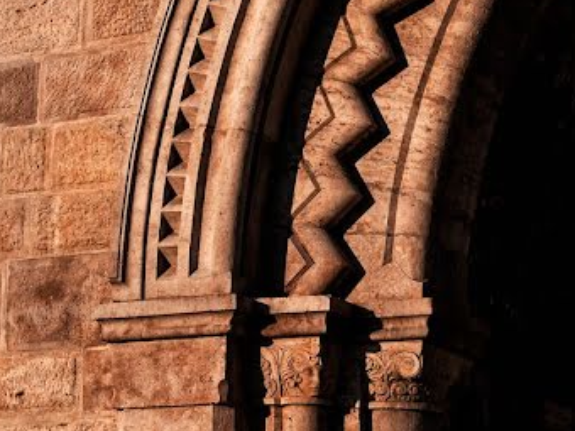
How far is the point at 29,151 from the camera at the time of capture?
7473 mm

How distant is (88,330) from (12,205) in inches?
28.7

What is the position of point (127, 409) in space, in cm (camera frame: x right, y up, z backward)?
(-64, -78, -683)

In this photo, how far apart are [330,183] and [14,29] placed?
68.7 inches

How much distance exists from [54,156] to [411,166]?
1615mm

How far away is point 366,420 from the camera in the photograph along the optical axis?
22.1 feet

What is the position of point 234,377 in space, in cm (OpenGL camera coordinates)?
(-21, -64, -668)

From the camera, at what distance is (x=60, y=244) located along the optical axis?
24.0 ft

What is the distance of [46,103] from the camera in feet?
24.5

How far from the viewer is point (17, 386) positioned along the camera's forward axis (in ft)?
23.9

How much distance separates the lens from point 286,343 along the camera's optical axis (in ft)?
22.0

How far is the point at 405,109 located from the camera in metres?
6.92

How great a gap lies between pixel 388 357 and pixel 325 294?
36cm

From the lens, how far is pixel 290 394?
6.65 metres

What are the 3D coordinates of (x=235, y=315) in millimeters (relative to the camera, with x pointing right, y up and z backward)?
(-203, -394, -6667)

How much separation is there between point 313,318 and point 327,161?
69 cm

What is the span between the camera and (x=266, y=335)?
6.75 meters

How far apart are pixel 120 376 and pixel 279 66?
142cm
